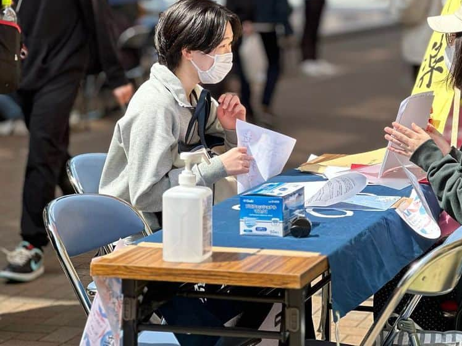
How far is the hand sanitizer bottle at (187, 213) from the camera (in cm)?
560.9
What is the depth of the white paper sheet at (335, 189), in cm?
710.9
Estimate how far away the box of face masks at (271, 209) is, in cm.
621.1
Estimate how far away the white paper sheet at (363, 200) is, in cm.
719.1
